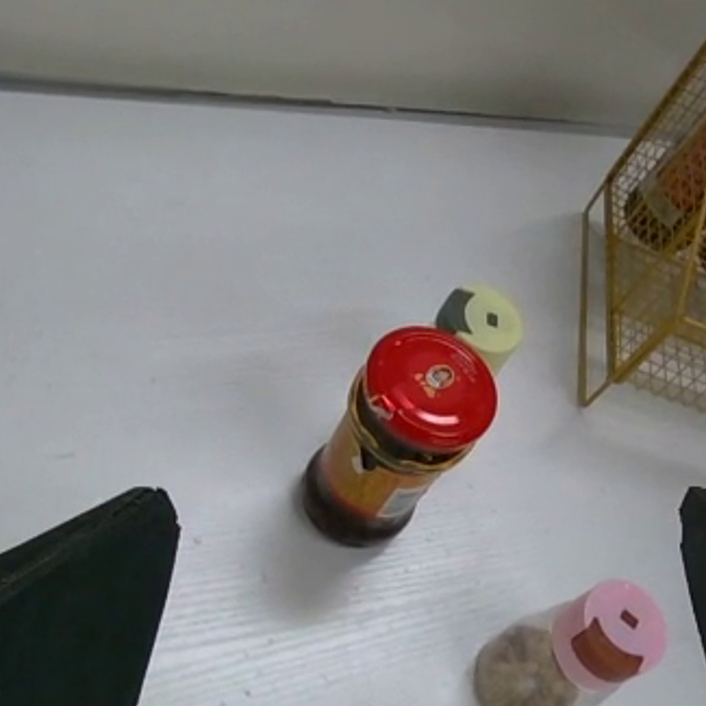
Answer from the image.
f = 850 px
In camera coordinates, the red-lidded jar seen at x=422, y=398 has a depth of 15.2in.
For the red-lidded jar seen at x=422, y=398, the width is 2.1in.
